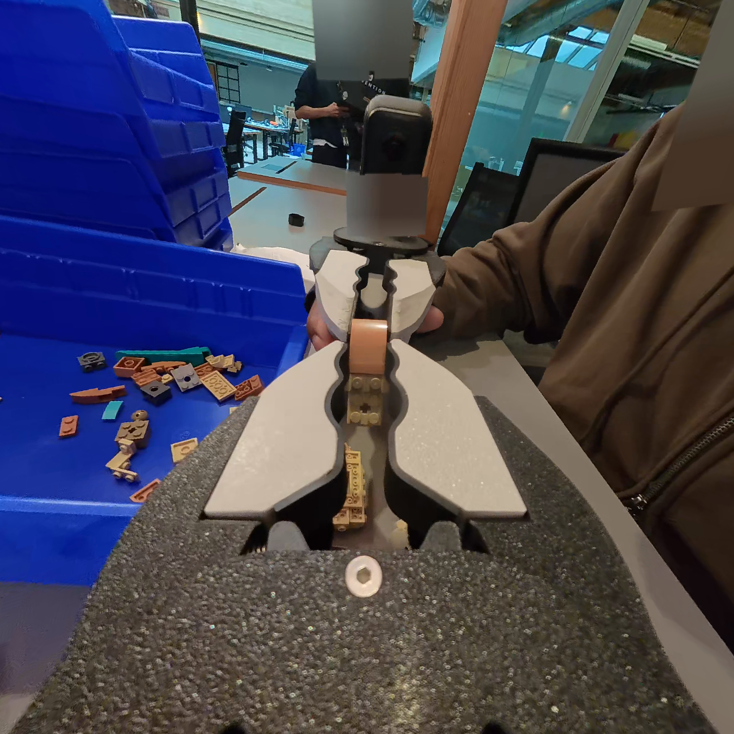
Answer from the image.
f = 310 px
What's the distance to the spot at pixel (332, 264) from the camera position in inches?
7.4 in

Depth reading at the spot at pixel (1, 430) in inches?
8.0 in

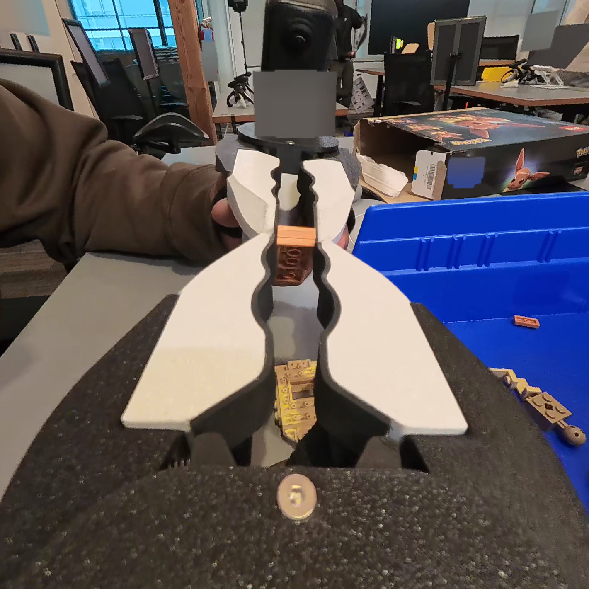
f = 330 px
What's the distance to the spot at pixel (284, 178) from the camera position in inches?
8.8 in

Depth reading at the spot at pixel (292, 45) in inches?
7.8 in

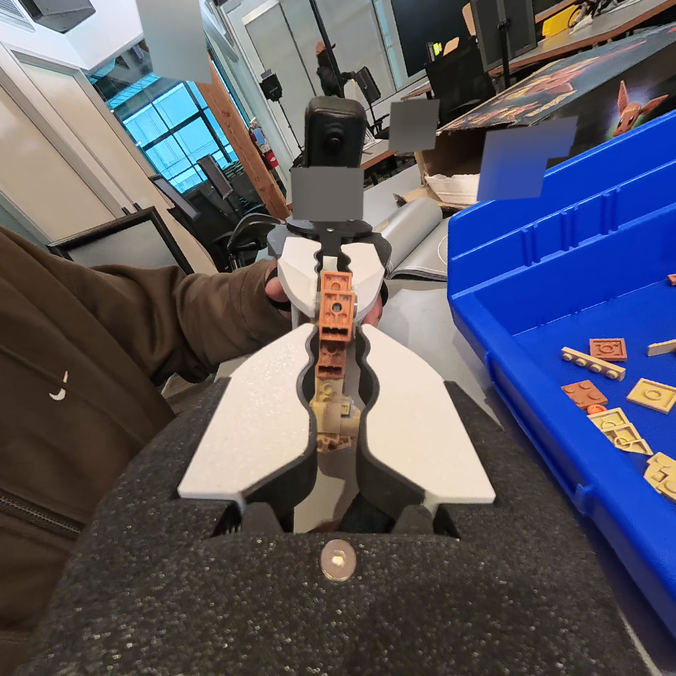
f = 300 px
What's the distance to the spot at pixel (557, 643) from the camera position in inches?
1.6 in

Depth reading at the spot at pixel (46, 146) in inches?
94.2 in

